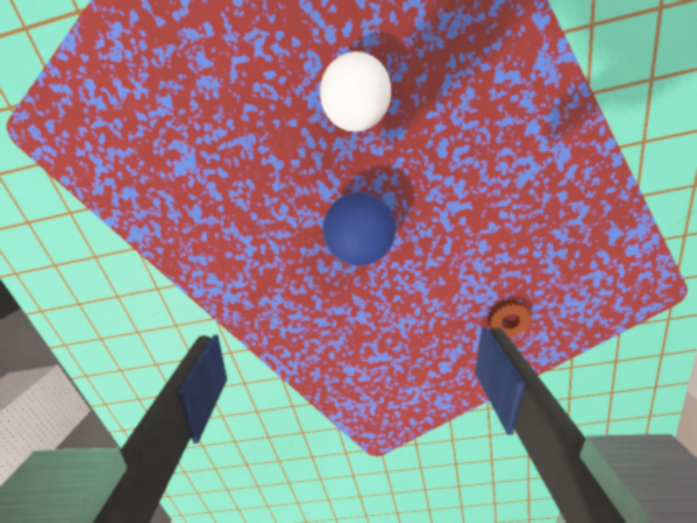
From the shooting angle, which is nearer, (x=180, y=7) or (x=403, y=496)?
(x=180, y=7)

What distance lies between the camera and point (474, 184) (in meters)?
0.214

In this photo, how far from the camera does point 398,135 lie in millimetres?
204

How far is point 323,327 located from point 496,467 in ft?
0.760

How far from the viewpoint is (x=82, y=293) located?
25.8 cm

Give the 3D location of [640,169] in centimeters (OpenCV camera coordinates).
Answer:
(18.5, -5.8, 20.8)

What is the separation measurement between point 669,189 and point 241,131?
0.907 feet

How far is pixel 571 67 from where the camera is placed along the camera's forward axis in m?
0.187

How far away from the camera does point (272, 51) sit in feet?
0.617

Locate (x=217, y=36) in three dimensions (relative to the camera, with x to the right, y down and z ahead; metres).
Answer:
(-0.074, -0.128, 0.186)

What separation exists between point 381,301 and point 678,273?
21.2 cm

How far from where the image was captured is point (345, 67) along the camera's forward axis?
0.161 meters

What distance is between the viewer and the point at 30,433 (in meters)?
1.198

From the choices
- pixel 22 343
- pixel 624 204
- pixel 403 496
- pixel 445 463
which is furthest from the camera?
pixel 22 343

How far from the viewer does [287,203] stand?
224mm

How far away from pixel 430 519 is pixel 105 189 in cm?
44.1

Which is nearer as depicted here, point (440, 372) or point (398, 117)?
point (398, 117)
